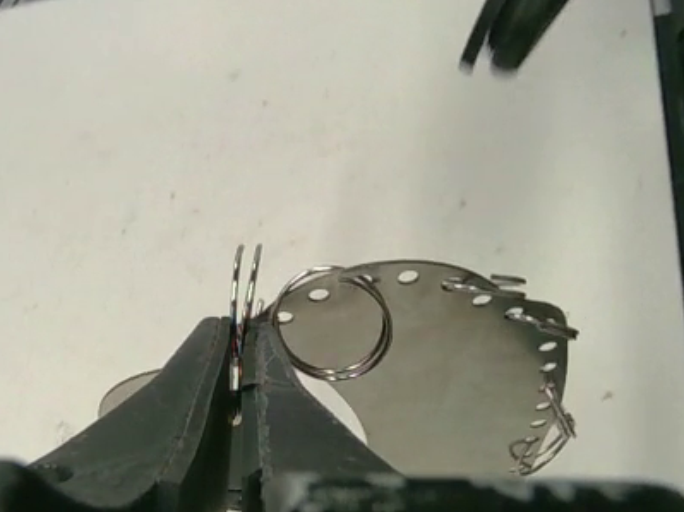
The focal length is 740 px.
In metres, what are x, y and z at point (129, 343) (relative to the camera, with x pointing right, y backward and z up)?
(-0.143, -0.486, -0.059)

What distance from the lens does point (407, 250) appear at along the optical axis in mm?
469

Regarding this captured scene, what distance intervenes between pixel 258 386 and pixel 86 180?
0.541 m

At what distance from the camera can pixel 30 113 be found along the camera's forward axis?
0.687 metres

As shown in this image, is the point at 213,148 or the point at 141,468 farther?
the point at 213,148

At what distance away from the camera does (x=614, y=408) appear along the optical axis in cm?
37.8

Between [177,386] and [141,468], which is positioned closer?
[141,468]

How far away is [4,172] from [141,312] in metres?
0.248

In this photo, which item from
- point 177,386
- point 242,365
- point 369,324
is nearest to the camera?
point 177,386

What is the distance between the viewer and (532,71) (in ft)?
1.750

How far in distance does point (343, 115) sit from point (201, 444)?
0.488 m

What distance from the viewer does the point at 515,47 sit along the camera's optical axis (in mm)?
106

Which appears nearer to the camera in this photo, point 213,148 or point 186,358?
point 186,358

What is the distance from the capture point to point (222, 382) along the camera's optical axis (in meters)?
0.115

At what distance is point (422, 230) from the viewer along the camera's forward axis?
1.559ft

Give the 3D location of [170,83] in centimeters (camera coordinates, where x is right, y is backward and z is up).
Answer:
(-15.3, -64.8, 15.4)

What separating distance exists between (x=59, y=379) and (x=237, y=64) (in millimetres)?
309

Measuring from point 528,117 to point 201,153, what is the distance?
9.66 inches

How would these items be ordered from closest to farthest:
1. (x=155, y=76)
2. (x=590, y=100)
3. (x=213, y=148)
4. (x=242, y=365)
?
1. (x=242, y=365)
2. (x=590, y=100)
3. (x=213, y=148)
4. (x=155, y=76)

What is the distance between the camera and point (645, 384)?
1.250 ft

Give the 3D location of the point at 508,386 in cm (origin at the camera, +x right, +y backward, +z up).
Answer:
(3.6, -16.8, -2.9)

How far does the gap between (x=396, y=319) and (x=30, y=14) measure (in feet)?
2.622

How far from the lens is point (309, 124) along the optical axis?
564 mm
